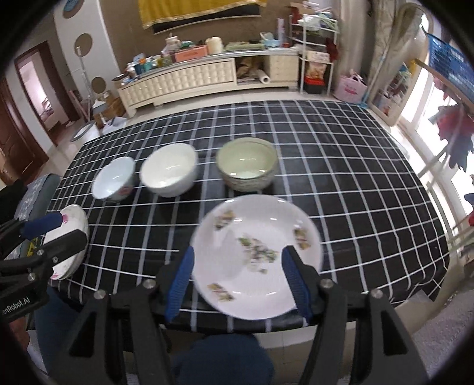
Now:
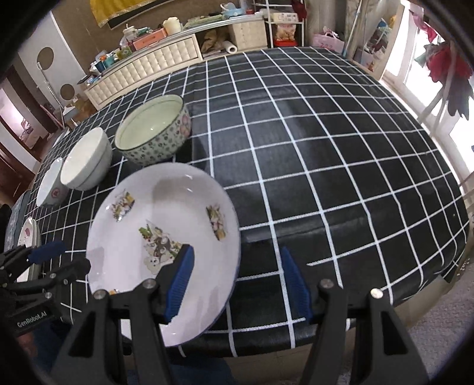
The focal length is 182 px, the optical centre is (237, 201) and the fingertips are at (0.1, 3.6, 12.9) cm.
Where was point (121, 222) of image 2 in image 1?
[219, 231]
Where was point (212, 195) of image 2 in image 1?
[302, 222]
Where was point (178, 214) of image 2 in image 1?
[272, 231]
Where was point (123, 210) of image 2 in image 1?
[223, 222]
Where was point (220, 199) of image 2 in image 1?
[308, 225]
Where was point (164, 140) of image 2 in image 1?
[268, 178]
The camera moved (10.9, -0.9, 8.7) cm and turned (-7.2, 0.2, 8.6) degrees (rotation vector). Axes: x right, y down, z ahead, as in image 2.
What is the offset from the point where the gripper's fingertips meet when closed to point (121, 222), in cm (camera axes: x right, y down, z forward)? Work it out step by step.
Same point in image 1: (219, 231)
Lens distortion: too large to triangulate
Depth by eye ~ 17.4 cm
Right of the camera ~ -13.2 cm
Down from the camera ~ 2.4 cm
Offset = (right, down, depth) - fingertips = (-13.2, 2.4, 17.4) - (0.1, 3.6, 12.9) = (-13.3, -1.2, 4.5) cm
Between the fingers? no
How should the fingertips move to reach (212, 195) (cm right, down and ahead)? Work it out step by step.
Same point in image 1: (302, 222)
Lens distortion: small
Corrected for the turn = (302, 222) rotated by (7.2, -0.2, -8.6) degrees = (302, 189)
Disparity in x = 302 - 212 = 90 px
Pixels from centre = 302 - 237 = 65 px
Depth = (focal length * move right - pixels from centre * move ahead) / disparity = (182 * 10.9 - 65 * 8.7) / 90 = (1983.8 - 565.5) / 90 = 1418.3 / 90 = 15.8 cm
Right of the camera = (x - centre x) * depth / focal length = (212 - 237) * 15.8 / 182 = -2.2 cm
Down from the camera = (y - centre y) * depth / focal length = (195 - 201) * 15.8 / 182 = -0.5 cm
Offset = (right, down, depth) - fingertips = (-2.2, -0.5, 15.8) - (0.1, 3.6, 12.9) = (-2.3, -4.1, 2.9) cm
Between the fingers? no
